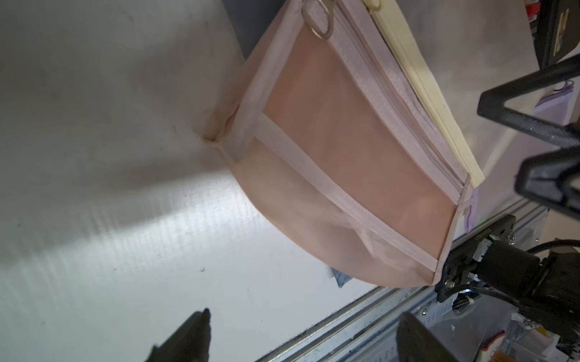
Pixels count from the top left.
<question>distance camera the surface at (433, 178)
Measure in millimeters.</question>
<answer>Around 209 mm.</answer>
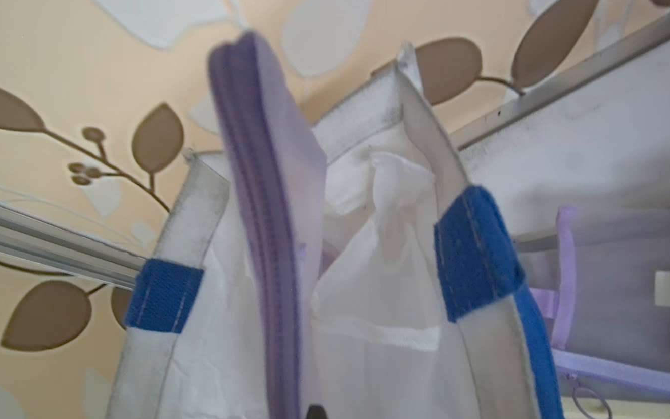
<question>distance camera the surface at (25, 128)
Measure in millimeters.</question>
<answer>Around 261 mm.</answer>
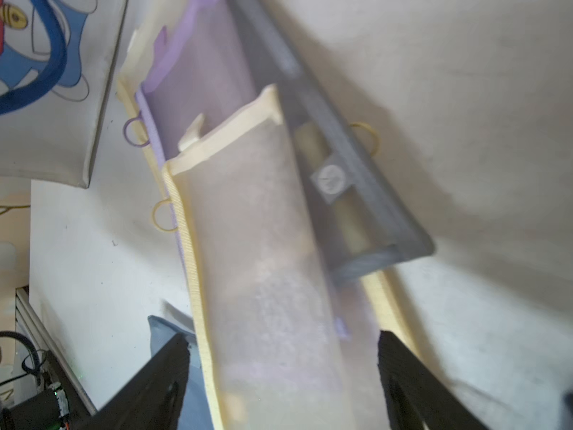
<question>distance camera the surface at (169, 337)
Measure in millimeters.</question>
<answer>Around 246 mm.</answer>
